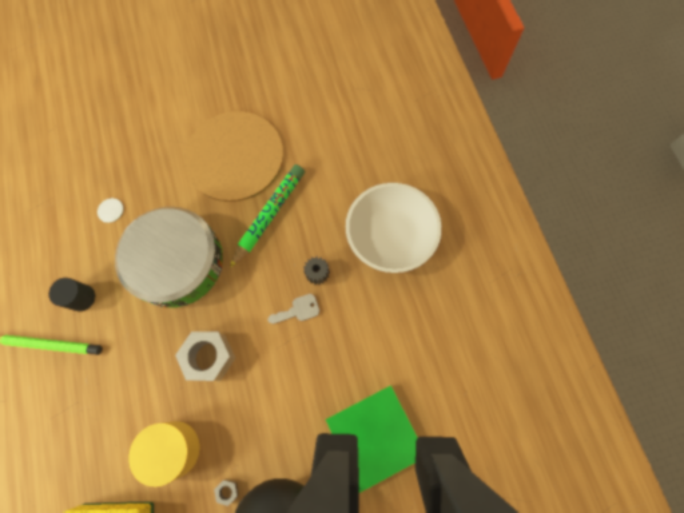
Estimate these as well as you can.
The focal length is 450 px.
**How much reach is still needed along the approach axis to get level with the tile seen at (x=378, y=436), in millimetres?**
~238 mm

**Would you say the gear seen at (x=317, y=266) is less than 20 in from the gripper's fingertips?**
yes

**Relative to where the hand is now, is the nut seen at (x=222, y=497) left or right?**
left

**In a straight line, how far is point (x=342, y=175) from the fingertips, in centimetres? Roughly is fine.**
~35 cm

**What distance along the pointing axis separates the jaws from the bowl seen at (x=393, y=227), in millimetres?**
~308 mm

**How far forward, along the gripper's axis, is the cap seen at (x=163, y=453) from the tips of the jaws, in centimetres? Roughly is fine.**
~22 cm

